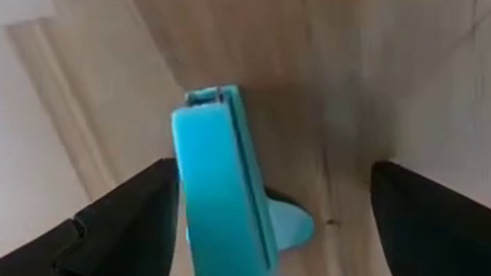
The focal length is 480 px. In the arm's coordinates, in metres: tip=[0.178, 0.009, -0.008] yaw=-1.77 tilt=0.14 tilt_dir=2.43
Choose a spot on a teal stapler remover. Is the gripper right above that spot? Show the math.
Teal stapler remover: at (230, 237)
Going straight down, the gripper lands at: (280, 191)
Error right in the picture ≈ -0.010 m
Error up in the picture ≈ 0.008 m, after correcting for the viewing angle (in raw pixels, the point is below the landing spot)
Picture right, in the arm's axes = (cos(yaw), sin(yaw)) = (cos(-1.77), sin(-1.77)) = (-0.198, -0.980)
Picture up, in the arm's axes = (-sin(yaw), cos(yaw)) = (0.980, -0.198)
Move = error right × picture right + error up × picture up = -0.010 × (-0.198, -0.980) + 0.008 × (0.980, -0.198) = (0.010, 0.008) m
New position = tip + move = (0.178, 0.009) + (0.010, 0.008) = (0.188, 0.017) m
Length of the move = √(0.010² + 0.008²) = 0.013 m
Lined up (within 0.02 m)? 0.013 < 0.02, so yes
